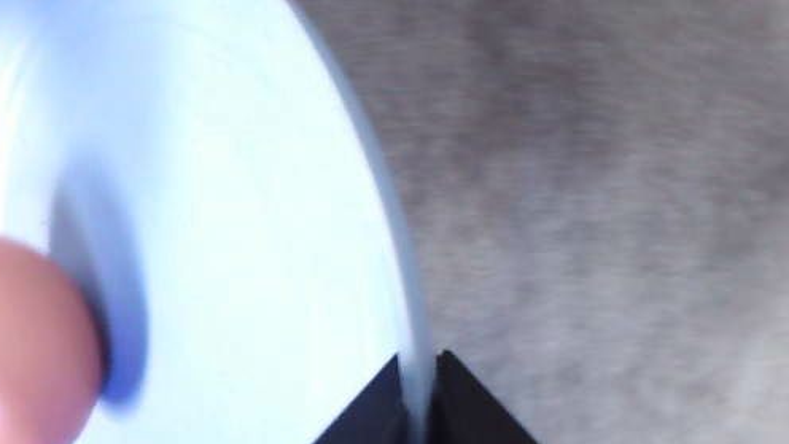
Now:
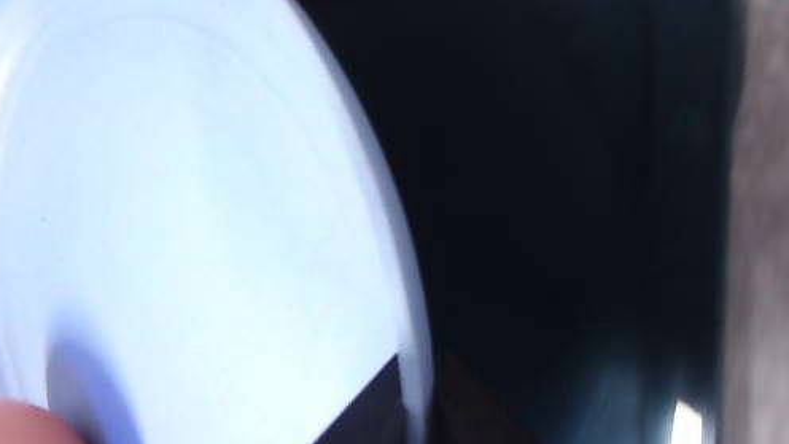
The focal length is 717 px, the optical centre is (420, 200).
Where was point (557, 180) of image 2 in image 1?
out of view
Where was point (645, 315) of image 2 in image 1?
out of view
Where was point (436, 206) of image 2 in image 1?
out of view
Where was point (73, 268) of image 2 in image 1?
out of view
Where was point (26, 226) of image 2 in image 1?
out of view
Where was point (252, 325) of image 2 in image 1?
out of view
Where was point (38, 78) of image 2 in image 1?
out of view
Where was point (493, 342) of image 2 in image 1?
out of view
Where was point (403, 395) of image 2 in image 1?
on the gripper
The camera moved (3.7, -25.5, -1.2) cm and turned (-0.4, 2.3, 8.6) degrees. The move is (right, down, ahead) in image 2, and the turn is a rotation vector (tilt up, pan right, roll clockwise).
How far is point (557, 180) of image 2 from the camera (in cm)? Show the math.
In image 1: out of view, so can't triangulate
Estimated depth ~ 12.9 cm
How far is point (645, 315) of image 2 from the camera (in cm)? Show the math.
In image 1: out of view, so can't triangulate
Estimated depth ~ 12.3 cm
